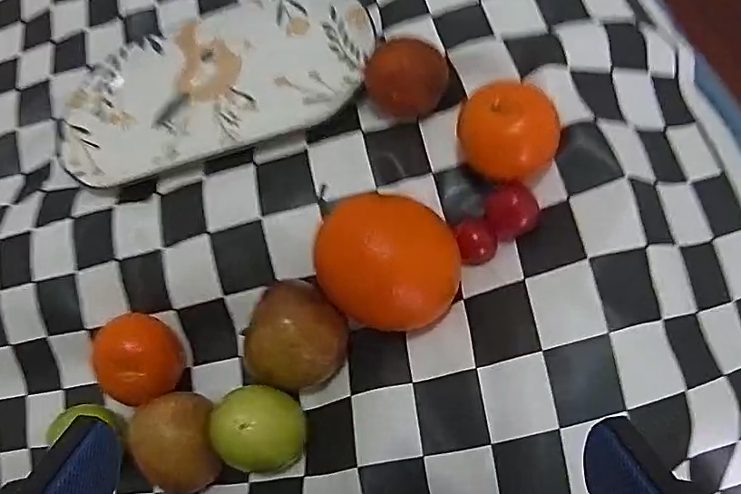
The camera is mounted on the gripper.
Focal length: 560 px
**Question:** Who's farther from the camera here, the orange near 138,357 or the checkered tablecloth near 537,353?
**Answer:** the orange

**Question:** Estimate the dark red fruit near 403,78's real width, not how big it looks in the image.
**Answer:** 5.6 cm

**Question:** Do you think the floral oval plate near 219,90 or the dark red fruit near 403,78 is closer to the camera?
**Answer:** the dark red fruit

